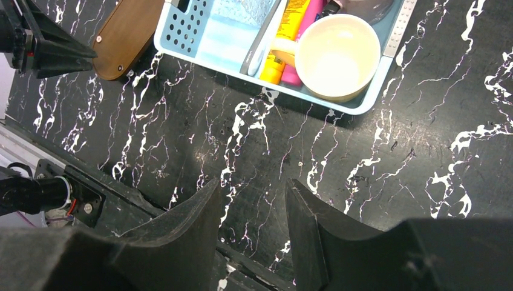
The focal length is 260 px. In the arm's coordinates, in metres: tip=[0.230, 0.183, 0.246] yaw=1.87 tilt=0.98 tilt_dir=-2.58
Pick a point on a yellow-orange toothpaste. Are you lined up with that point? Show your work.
Yellow-orange toothpaste: at (289, 24)
Where the gripper would land if it went straight down: (309, 168)
Error right in the picture ≈ -0.018 m
Error up in the picture ≈ 0.194 m
Picture right, in the arm's axes = (cos(yaw), sin(yaw)) = (cos(1.87), sin(1.87)) = (-0.295, 0.956)
Picture up, in the arm's axes = (-sin(yaw), cos(yaw)) = (-0.956, -0.295)
Move = error right · picture right + error up · picture up = -0.018 · (-0.295, 0.956) + 0.194 · (-0.956, -0.295) = (-0.180, -0.074) m
Goal = tip + move = (0.230, 0.183) + (-0.180, -0.074) = (0.050, 0.109) m
Distance to move = √((-0.180)² + (-0.074)²) = 0.195 m
Lined up (within 0.02 m)? 0.195 ≥ 0.02, so no
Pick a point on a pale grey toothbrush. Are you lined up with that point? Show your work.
Pale grey toothbrush: at (253, 66)
Where the gripper would land if it went straight down: (309, 168)
Error right in the picture ≈ -0.075 m
Error up in the picture ≈ 0.149 m
Picture right, in the arm's axes = (cos(yaw), sin(yaw)) = (cos(1.87), sin(1.87)) = (-0.295, 0.956)
Picture up, in the arm's axes = (-sin(yaw), cos(yaw)) = (-0.956, -0.295)
Move = error right · picture right + error up · picture up = -0.075 · (-0.295, 0.956) + 0.149 · (-0.956, -0.295) = (-0.120, -0.116) m
Goal = tip + move = (0.230, 0.183) + (-0.120, -0.116) = (0.110, 0.067) m
Distance to move = √((-0.120)² + (-0.116)²) = 0.167 m
Lined up (within 0.02 m)? 0.167 ≥ 0.02, so no
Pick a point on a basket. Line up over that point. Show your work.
Basket: at (182, 27)
Where the gripper would land if it went straight down: (309, 168)
Error right in the picture ≈ -0.171 m
Error up in the picture ≈ 0.206 m
Picture right, in the arm's axes = (cos(yaw), sin(yaw)) = (cos(1.87), sin(1.87)) = (-0.295, 0.956)
Picture up, in the arm's axes = (-sin(yaw), cos(yaw)) = (-0.956, -0.295)
Move = error right · picture right + error up · picture up = -0.171 · (-0.295, 0.956) + 0.206 · (-0.956, -0.295) = (-0.146, -0.224) m
Goal = tip + move = (0.230, 0.183) + (-0.146, -0.224) = (0.084, -0.041) m
Distance to move = √((-0.146)² + (-0.224)²) = 0.267 m
Lined up before the move (within 0.02 m)? 0.267 ≥ 0.02, so no
